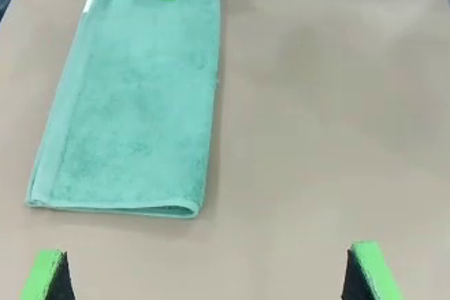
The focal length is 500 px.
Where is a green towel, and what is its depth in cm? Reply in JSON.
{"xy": [129, 128], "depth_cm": 50.0}
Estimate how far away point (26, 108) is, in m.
0.52
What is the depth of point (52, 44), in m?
0.58
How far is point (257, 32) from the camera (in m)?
0.58
